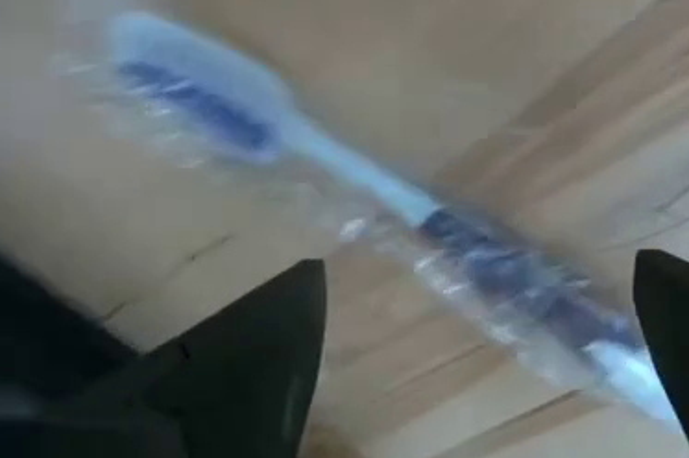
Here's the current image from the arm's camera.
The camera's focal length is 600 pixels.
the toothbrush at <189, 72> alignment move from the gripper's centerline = 54 mm left, 32 mm up
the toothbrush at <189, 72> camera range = 108 mm
